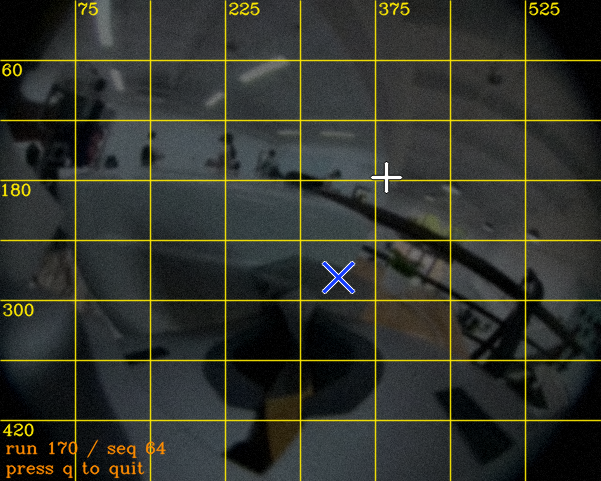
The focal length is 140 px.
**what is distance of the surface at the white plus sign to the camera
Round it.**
4.10 m

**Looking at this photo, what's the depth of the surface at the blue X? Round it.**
0.11 m

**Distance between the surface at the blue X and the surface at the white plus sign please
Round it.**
5.34 m

